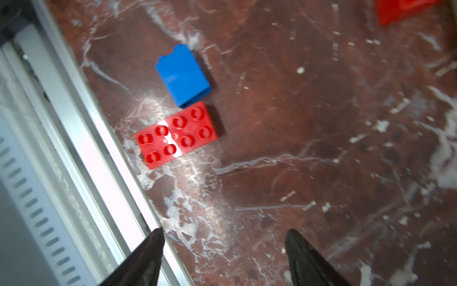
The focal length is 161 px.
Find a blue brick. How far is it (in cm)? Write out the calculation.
Location: (182, 73)
Endpoints: (165, 85), (199, 65)
Apparent size = sqrt((199 - 165)^2 + (85 - 65)^2) = 39 px
Real size: about 3.2 cm
Distance = focal length * real size / apparent size = 161 * 3.2 / 39 = 13.2 cm
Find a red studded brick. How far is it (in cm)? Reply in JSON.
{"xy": [176, 135], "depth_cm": 13.2}
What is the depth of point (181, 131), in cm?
13.3
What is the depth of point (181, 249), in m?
0.161
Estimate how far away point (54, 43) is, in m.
0.155
